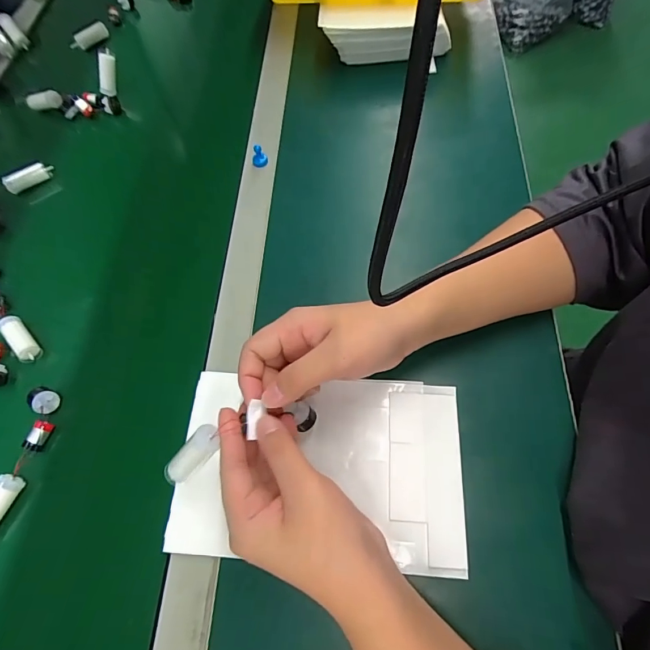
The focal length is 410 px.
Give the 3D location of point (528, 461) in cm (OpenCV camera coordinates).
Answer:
(17.1, 11.5, 34.1)

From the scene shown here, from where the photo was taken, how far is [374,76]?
1.874ft

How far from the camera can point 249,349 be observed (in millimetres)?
305

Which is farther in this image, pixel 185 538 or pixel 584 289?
pixel 584 289

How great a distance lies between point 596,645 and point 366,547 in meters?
0.193

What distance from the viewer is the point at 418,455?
0.346m

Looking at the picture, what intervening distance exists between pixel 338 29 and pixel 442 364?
454 millimetres

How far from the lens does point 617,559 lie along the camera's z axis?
268mm

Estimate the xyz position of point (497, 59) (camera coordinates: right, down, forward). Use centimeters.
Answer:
(24.3, -37.5, 57.4)

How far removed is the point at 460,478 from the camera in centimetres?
33.7

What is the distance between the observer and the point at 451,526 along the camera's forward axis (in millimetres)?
323

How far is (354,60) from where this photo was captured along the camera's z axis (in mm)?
566

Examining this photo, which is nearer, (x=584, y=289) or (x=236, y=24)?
(x=584, y=289)

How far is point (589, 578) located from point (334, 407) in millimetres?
217

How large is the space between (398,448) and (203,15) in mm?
811

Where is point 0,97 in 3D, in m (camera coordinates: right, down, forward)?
(-0.502, -0.351, 0.628)

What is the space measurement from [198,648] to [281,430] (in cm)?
18.3

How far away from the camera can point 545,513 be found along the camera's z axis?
0.326 metres

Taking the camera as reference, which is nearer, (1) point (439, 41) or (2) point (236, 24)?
(1) point (439, 41)

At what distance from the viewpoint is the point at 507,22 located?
175.0cm

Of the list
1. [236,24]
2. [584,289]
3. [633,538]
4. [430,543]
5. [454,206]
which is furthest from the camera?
[236,24]

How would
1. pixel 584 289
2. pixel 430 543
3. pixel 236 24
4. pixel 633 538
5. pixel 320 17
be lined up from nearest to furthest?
pixel 633 538
pixel 430 543
pixel 584 289
pixel 320 17
pixel 236 24

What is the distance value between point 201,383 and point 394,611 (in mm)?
241
